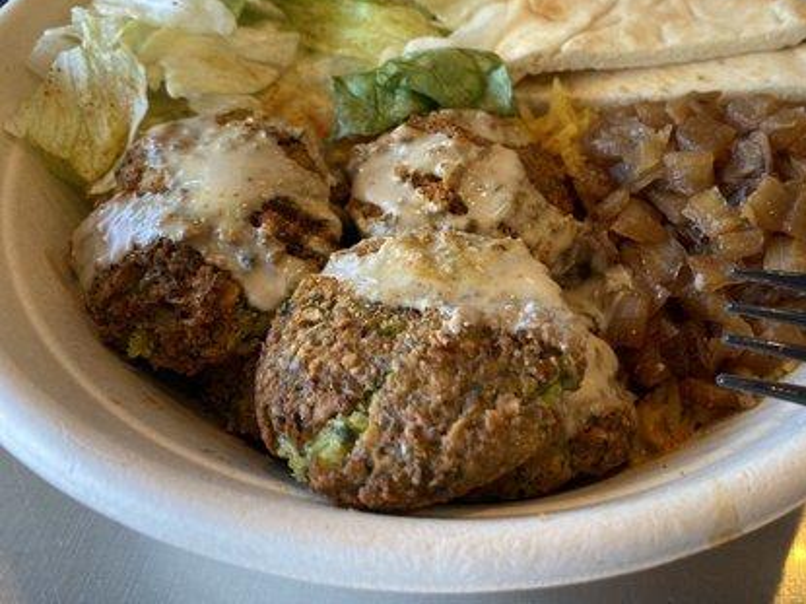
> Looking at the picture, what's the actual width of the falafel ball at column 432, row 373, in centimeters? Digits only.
5.3
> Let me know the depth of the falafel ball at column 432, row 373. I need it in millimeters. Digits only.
216
